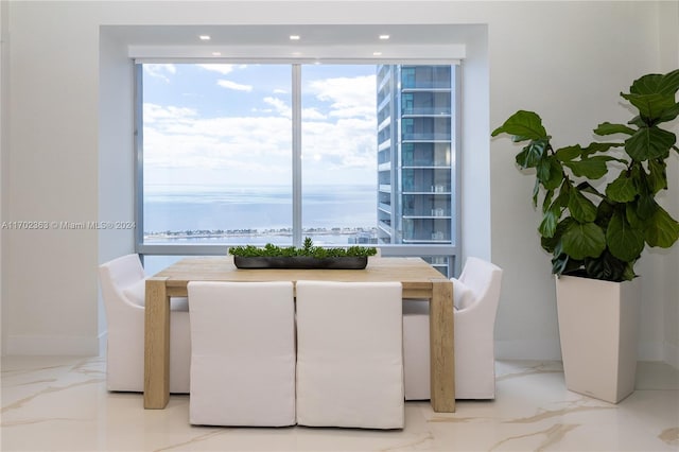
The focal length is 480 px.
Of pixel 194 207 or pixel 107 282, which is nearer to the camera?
pixel 107 282

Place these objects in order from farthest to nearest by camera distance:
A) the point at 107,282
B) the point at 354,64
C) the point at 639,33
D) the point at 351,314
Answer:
the point at 354,64 > the point at 639,33 > the point at 107,282 > the point at 351,314

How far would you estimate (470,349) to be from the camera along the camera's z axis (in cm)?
282

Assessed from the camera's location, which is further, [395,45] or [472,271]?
[395,45]

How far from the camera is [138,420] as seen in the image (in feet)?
8.46

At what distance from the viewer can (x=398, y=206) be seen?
441 centimetres

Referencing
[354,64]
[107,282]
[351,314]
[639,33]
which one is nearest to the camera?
[351,314]

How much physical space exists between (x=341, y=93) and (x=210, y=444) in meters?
3.11

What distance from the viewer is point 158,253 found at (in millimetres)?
4344

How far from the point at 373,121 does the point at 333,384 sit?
266cm

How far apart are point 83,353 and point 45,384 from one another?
2.06 ft

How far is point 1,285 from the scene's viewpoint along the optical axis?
3.68 m

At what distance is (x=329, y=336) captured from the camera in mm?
2420

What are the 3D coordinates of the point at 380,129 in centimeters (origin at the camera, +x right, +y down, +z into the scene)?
(37, -88, 438)

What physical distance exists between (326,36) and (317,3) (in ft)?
0.95

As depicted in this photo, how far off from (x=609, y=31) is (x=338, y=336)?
3132 millimetres

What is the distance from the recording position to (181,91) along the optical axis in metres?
4.35

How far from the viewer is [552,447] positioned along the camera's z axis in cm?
231

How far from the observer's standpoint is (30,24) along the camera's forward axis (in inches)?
146

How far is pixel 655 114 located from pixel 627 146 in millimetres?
232

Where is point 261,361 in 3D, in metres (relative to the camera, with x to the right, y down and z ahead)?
(-0.40, 0.69, 2.45)

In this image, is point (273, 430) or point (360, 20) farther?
point (360, 20)

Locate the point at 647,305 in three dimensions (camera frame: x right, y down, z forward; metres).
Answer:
(2.37, 0.61, 3.69)
